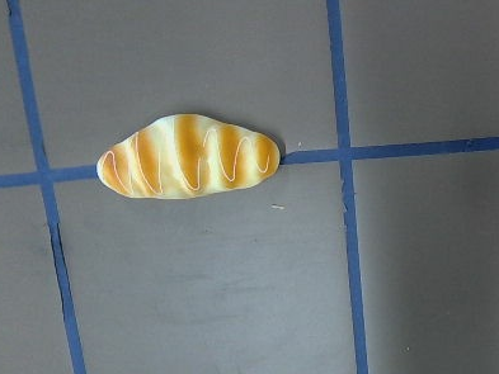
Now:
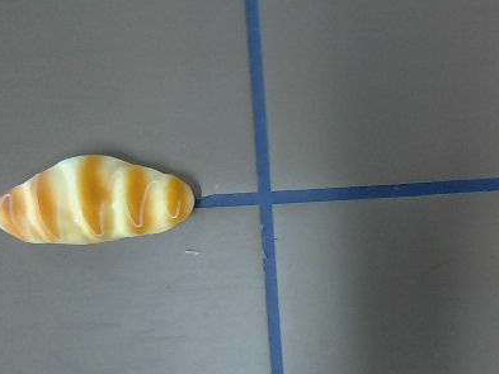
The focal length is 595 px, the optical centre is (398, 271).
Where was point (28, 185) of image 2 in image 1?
[129, 142]
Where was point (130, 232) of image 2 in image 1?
[223, 186]
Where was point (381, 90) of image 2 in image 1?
[455, 48]
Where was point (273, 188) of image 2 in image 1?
[352, 144]
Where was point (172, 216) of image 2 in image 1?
[261, 170]
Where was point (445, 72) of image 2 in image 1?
out of view
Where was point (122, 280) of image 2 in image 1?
[213, 234]
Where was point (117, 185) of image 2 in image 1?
[212, 142]
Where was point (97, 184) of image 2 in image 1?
[193, 140]
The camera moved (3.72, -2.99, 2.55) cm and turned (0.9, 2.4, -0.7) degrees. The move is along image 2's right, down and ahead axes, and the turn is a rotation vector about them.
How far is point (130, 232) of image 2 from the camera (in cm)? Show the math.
Match in image 1: (223, 186)
Lens distortion: small
Without the rotation = (223, 186) rotated by (-0.9, -2.4, 0.7) degrees = (197, 192)
Parallax in x = 197 - 130 = 67 px
Pixels from centre = 197 - 398 = -201 px
Depth = (focal length * move right - pixels from centre * move ahead) / parallax = (595 * 3.72 - (-201) * 2.55) / 67 = (2213.4 - (-512.55)) / 67 = 2725.95 / 67 = 40.7 cm
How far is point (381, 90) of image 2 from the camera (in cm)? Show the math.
Match in image 1: (455, 48)
Lens distortion: small
Without the rotation = (455, 48) rotated by (-0.9, -2.4, 0.7) degrees = (432, 60)
Parallax in x = 432 - 381 = 51 px
Pixels from centre = 432 - 398 = 34 px
Depth = (focal length * move right - pixels from centre * move ahead) / parallax = (595 * 3.72 - 34 * 2.55) / 51 = (2213.4 - 86.7) / 51 = 2126.7 / 51 = 41.7 cm
